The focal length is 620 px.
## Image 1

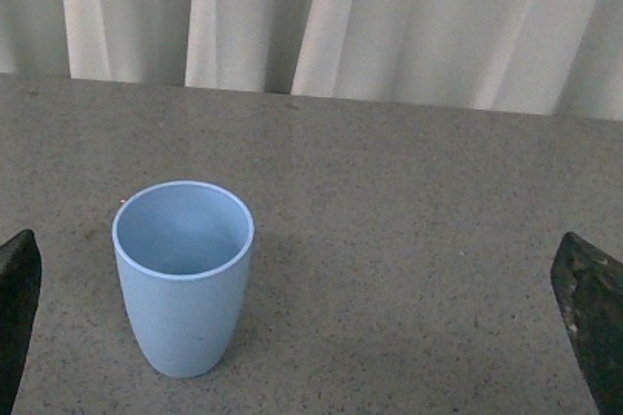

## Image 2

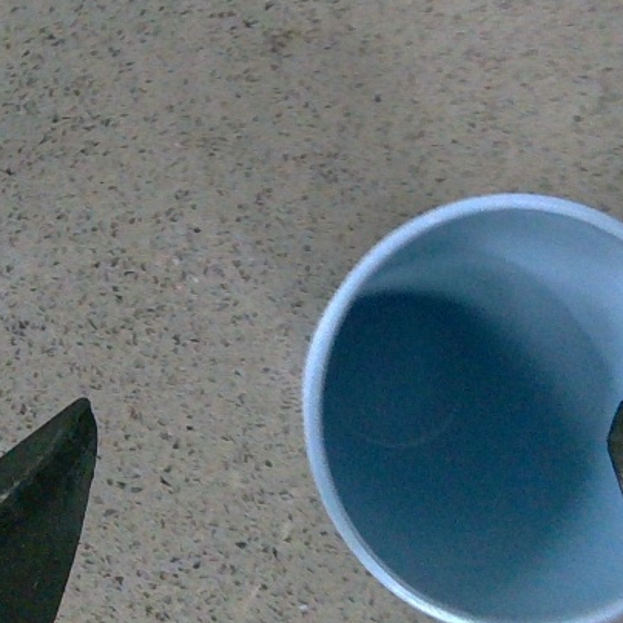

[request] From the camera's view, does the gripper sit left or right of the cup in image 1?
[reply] right
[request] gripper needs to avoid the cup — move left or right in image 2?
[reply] left
